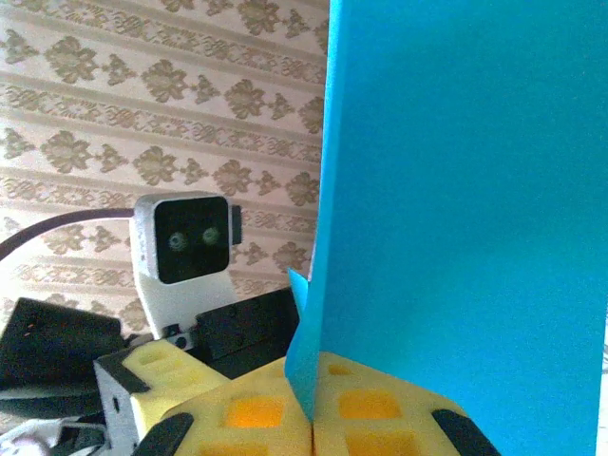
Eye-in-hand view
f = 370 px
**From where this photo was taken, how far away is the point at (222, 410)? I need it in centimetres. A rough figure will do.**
6

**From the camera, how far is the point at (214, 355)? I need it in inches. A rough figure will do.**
7

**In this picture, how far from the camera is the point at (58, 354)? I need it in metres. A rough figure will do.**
0.20

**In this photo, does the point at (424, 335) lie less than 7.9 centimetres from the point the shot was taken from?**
No

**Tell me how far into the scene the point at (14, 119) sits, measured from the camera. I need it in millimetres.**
564

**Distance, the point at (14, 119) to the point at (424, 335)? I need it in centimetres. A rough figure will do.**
68

